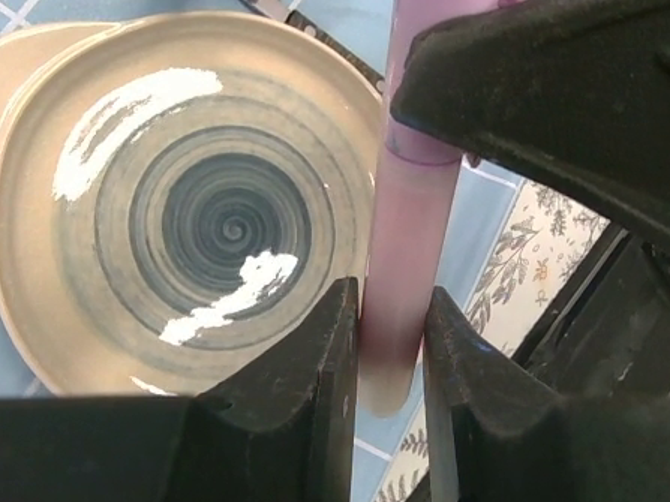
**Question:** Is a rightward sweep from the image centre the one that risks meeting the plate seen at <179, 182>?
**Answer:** no

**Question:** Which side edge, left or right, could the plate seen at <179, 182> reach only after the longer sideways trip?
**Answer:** right

